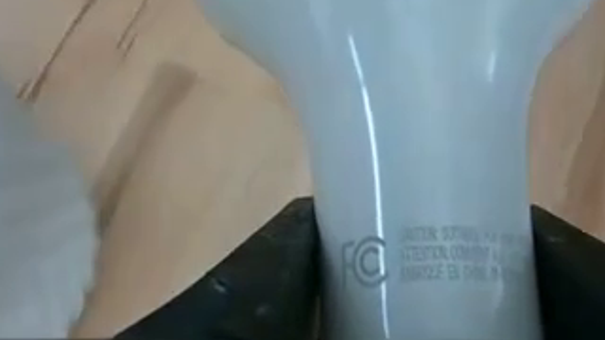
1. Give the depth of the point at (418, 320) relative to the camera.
Around 3.1 inches.
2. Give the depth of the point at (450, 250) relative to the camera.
Around 3.1 inches.
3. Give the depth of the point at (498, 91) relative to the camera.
Around 3.3 inches.
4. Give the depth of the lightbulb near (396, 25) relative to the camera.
Around 3.3 inches.
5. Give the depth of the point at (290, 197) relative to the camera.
Around 10.4 inches.
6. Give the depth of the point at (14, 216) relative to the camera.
Around 6.3 inches.
